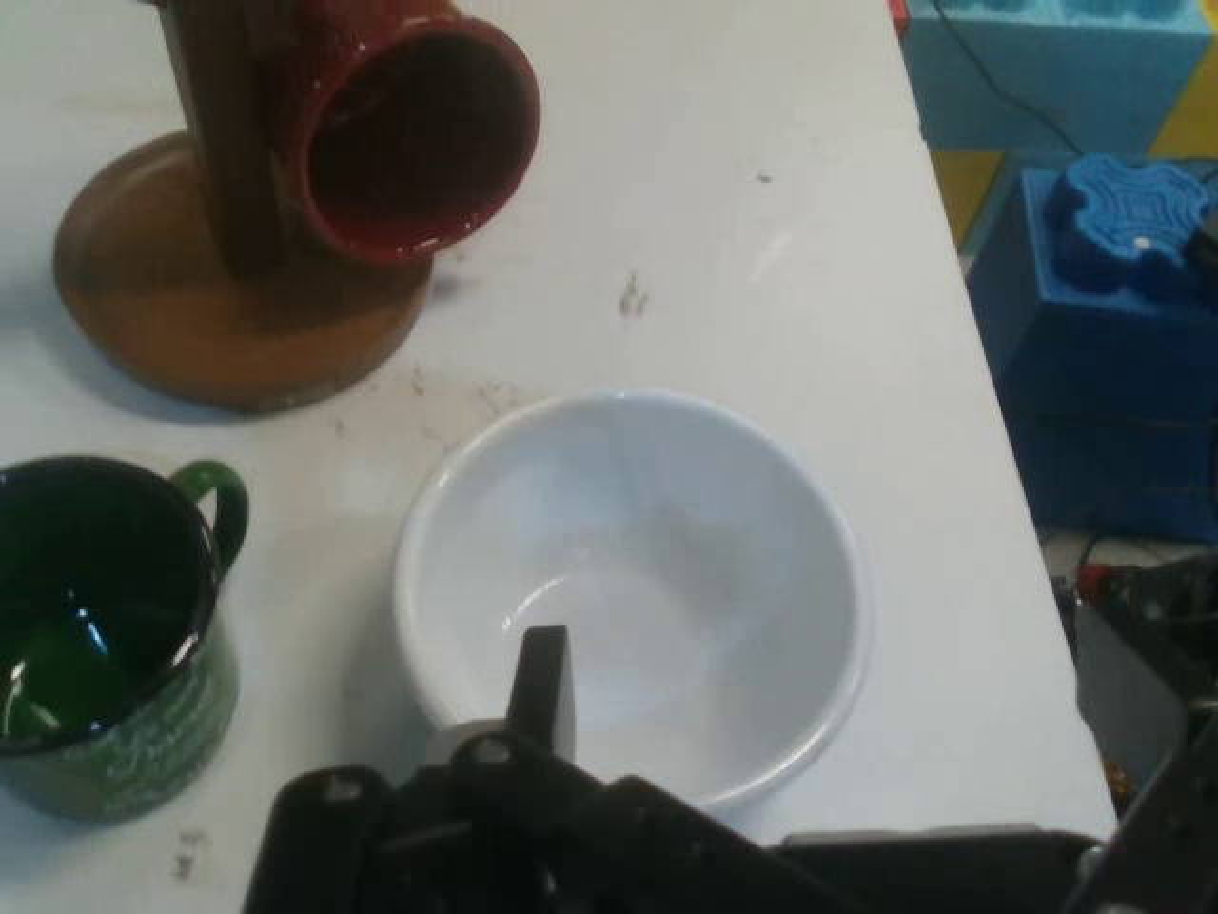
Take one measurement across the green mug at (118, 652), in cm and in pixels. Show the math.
True span ≈ 10.7 cm
Edge pixels: (118, 461), (118, 819)
Span in the image = 819 − 461 = 358 px
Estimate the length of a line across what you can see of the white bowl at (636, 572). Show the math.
True span ≈ 13.9 cm
Edge pixels: (409, 518), (863, 652)
Span in the image = √((863 − 409)² + (652 − 518)²) = 473 px
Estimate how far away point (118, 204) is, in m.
0.490
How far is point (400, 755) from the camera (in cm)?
37.8
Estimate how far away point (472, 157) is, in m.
0.477
